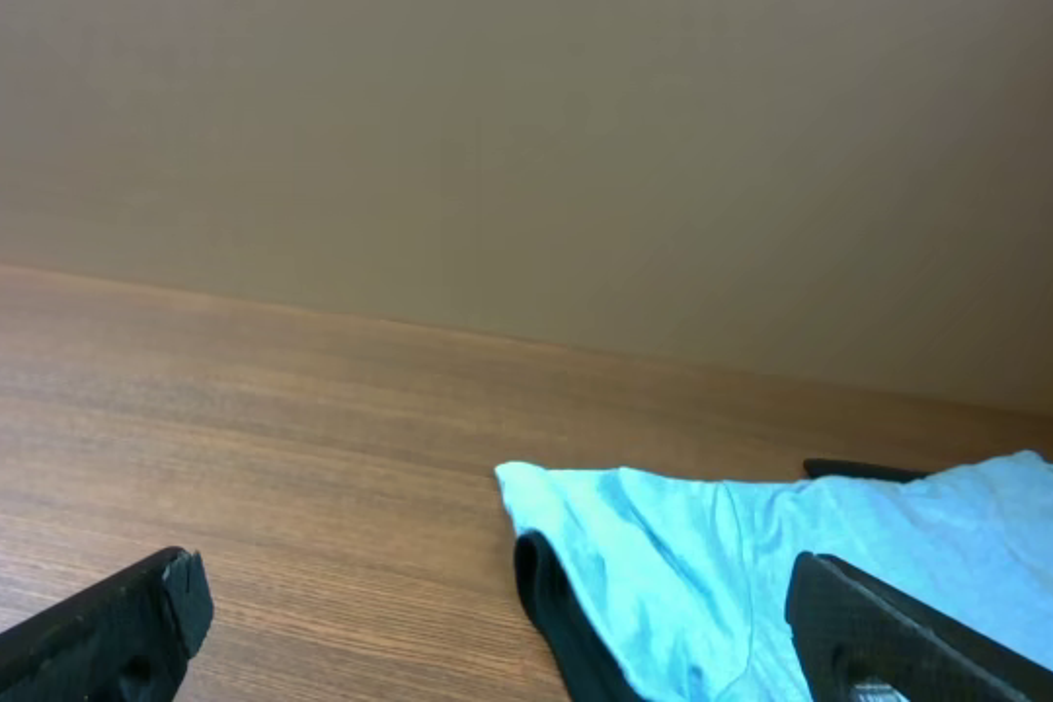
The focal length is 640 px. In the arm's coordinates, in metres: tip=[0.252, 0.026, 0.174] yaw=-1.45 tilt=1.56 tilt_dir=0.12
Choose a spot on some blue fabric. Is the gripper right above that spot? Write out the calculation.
Blue fabric: at (997, 537)
Where the gripper would land: below the picture
Gap right in the picture ≈ 0.325 m
Gap up in the picture ≈ 0.234 m
Picture right, in the arm's axes = (cos(yaw), sin(yaw)) = (cos(-1.45), sin(-1.45)) = (0.121, -0.993)
Picture up, in the arm's axes = (-sin(yaw), cos(yaw)) = (0.993, 0.121)
Move = gap right × picture right + gap up × picture up = 0.325 × (0.121, -0.993) + 0.234 × (0.993, 0.121) = (0.272, -0.294) m
Target = tip + move = (0.252, 0.026) + (0.272, -0.294) = (0.524, -0.268) m
Length of the move = √(0.272² + (-0.294)²) = 0.401 m
Lined up (within 0.02 m)? 0.401 ≥ 0.02, so no
